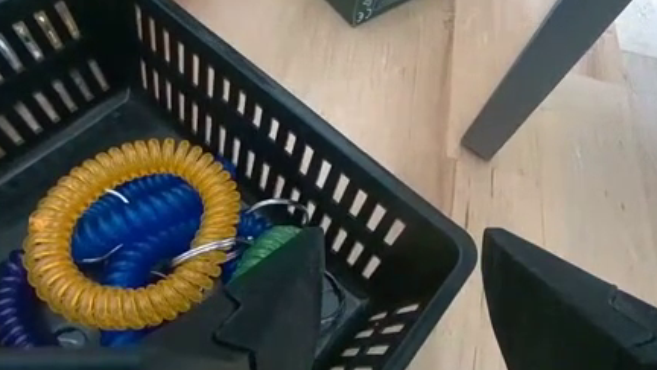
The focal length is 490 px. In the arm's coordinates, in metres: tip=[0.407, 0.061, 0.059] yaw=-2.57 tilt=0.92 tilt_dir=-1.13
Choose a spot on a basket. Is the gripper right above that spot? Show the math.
Basket: at (73, 67)
Going straight down, the gripper lands at: (365, 314)
Error right in the picture: about -0.107 m
Error up in the picture: about 0.076 m
Picture right, in the arm's axes = (cos(yaw), sin(yaw)) = (cos(-2.57), sin(-2.57)) = (-0.841, -0.541)
Picture up, in the arm's axes = (-sin(yaw), cos(yaw)) = (0.541, -0.841)
Move = error right * picture right + error up * picture up = -0.107 * (-0.841, -0.541) + 0.076 * (0.541, -0.841) = (0.131, -0.006) m
Target = tip + move = (0.407, 0.061) + (0.131, -0.006) = (0.538, 0.055) m
Distance to move = sqrt(0.131^2 + (-0.006)^2) = 0.131 m
Lined up (within 0.02 m)? 0.131 >= 0.02, so no
